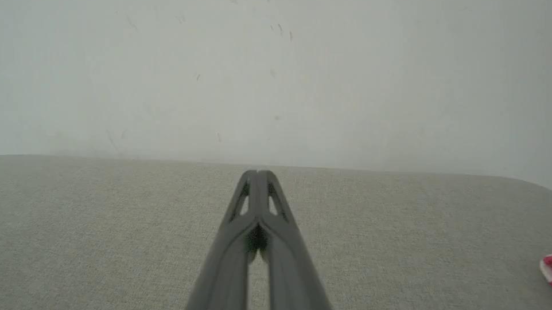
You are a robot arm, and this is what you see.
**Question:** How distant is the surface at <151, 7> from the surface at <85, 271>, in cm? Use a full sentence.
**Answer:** From the surface at <85, 271> to the surface at <151, 7> it is 44.4 cm.

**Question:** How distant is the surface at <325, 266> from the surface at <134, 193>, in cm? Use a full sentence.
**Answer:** From the surface at <134, 193> to the surface at <325, 266> it is 26.4 cm.

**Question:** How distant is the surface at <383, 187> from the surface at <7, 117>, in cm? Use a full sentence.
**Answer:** From the surface at <7, 117> to the surface at <383, 187> it is 86.6 cm.

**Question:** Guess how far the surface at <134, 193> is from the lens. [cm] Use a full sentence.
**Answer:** In camera coordinates, the surface at <134, 193> has a depth of 37.4 cm.

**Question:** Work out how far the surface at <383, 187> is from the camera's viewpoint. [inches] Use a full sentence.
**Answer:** The surface at <383, 187> appears at a camera distance of 15.7 in.

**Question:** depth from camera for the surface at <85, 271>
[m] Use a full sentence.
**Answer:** The camera is separated from the surface at <85, 271> by 0.254 m.

